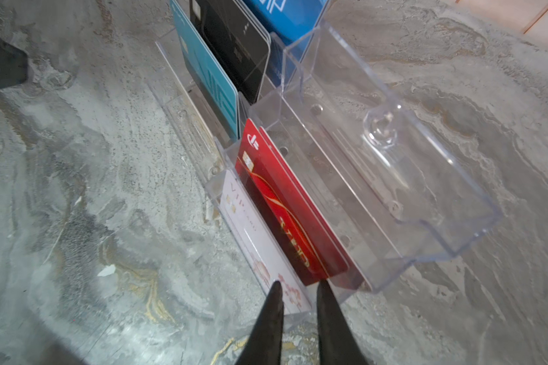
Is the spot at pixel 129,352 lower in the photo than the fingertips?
Yes.
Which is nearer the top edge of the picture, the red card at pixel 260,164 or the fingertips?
The red card at pixel 260,164 is nearer the top of the picture than the fingertips.
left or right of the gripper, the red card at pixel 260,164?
Should be left.
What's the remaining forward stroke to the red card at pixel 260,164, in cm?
About 5 centimeters along the axis.
